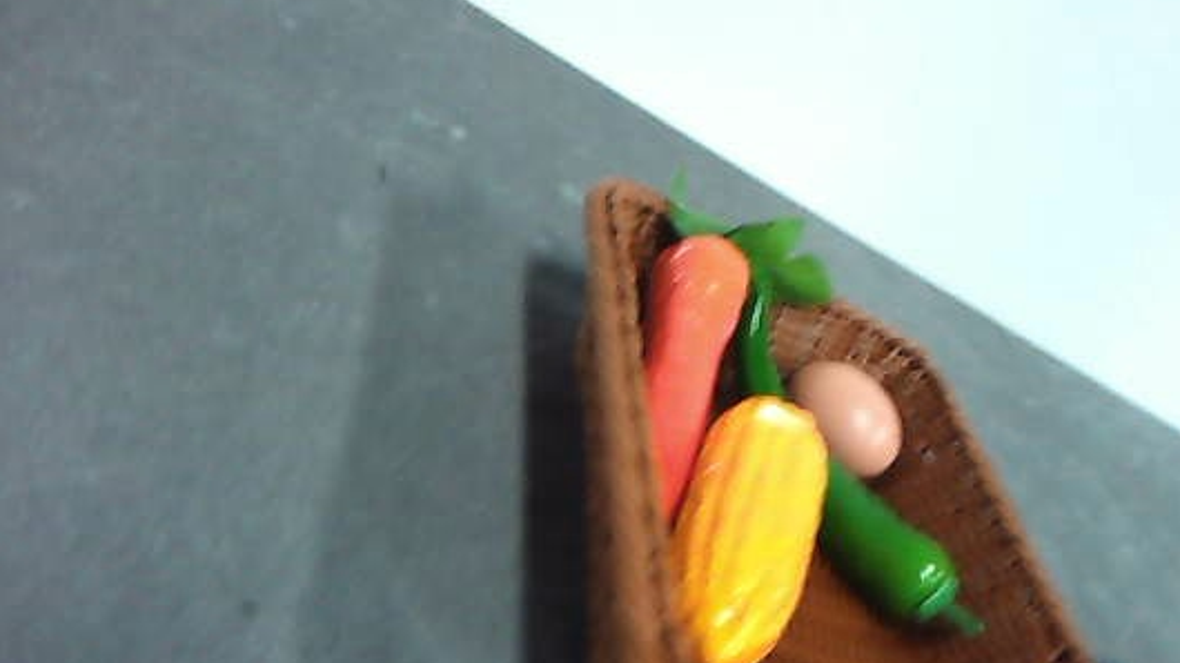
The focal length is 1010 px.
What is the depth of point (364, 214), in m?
0.421
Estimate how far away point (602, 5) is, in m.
0.692
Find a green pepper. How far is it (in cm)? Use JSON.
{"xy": [885, 552], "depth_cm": 38.6}
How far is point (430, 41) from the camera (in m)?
0.598
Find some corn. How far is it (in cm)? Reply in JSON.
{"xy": [746, 528], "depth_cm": 30.5}
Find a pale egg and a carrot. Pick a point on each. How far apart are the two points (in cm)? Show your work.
Pale egg: at (851, 414), depth ~ 44.8 cm
Carrot: at (691, 352), depth ~ 36.9 cm
Gap in the image plane ~ 7.4 cm
Depth gap = 44.8 - 36.9 = 7.9 cm
Distance = sqrt(gap in the image plane**2 + depth gap**2) = sqrt(7.4**2 + 7.9**2) = 10.8 cm
